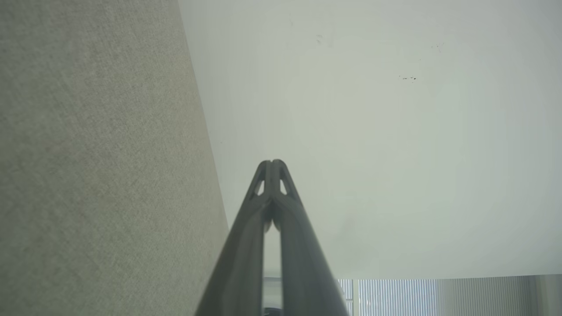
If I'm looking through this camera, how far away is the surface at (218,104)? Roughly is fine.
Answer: 60 cm
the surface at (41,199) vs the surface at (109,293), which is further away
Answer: The surface at (109,293)
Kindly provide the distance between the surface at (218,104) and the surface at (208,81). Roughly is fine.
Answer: 6 cm
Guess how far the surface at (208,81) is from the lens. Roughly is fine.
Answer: 58 cm
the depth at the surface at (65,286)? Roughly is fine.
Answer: 13 cm
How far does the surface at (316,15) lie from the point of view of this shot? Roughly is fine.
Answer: 48 cm
